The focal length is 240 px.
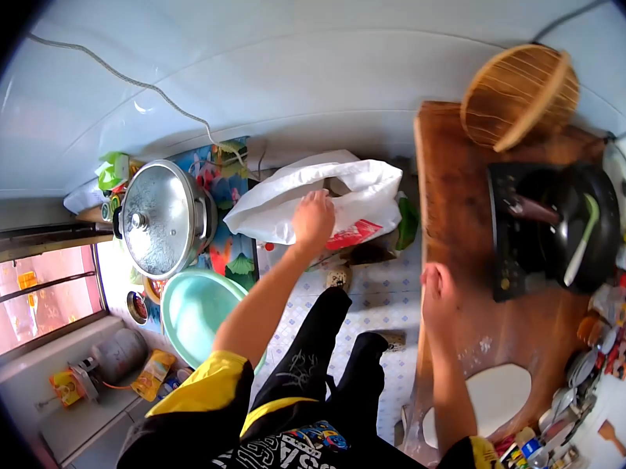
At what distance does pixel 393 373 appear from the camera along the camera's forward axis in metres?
1.142

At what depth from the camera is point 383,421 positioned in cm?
120.7

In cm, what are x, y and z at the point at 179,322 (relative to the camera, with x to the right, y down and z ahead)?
(-45.5, 29.0, 68.3)

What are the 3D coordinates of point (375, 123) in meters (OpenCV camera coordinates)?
(0.217, -0.401, 0.782)

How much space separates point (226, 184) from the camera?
2.269ft

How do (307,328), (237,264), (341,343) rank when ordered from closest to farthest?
(237,264), (307,328), (341,343)

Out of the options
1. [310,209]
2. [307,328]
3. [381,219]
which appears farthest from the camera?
[307,328]

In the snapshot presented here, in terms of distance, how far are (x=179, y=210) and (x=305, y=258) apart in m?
0.333

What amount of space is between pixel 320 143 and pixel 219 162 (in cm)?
38.3

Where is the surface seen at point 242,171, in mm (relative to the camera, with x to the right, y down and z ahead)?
(-214, -189, 686)

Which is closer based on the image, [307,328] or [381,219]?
[381,219]

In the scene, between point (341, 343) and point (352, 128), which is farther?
point (341, 343)

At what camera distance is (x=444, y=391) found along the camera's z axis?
290mm

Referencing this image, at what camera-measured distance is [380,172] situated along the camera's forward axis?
49.3cm

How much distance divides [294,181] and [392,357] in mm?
1093

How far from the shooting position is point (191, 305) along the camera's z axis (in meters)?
0.709

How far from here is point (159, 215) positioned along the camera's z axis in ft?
1.644

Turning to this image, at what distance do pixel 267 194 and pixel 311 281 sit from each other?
0.737 m

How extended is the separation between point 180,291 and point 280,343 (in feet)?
2.560

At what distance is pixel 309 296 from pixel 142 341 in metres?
1.523

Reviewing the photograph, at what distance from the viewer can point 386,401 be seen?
1.190 metres

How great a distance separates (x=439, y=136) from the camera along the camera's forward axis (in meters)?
0.414
